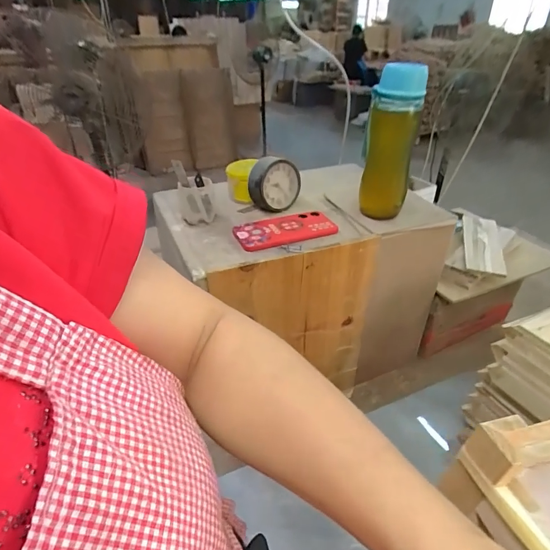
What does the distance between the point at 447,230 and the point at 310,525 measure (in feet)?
1.75

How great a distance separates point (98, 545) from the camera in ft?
0.45

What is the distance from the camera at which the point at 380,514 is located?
0.18 meters

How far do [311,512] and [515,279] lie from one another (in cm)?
62.4

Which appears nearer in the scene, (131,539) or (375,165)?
(131,539)

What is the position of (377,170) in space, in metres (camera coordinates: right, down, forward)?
(0.178, -0.182, 0.655)

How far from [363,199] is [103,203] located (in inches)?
21.44

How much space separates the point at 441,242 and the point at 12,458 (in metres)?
0.69

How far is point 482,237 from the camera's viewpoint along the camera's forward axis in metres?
0.86

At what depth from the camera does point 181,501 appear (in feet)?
0.57

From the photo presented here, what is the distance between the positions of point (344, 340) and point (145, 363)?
0.52 meters

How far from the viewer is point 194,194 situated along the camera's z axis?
0.63 m

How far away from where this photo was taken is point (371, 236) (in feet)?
1.96

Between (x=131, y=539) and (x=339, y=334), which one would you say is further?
(x=339, y=334)

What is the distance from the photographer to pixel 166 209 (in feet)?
2.26

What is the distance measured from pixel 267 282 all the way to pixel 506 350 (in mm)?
366

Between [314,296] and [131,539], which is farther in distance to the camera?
[314,296]

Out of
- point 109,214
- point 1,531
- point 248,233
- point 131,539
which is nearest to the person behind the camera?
point 1,531

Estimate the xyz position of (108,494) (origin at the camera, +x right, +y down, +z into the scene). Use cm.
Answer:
(-6.5, 8.6, 14.7)

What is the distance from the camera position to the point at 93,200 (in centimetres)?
21.2

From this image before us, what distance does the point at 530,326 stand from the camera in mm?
530

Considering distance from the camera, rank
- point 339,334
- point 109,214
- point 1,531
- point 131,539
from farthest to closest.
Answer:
point 339,334 > point 109,214 > point 131,539 > point 1,531

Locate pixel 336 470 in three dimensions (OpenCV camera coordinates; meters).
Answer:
(0.032, 0.102, 0.197)
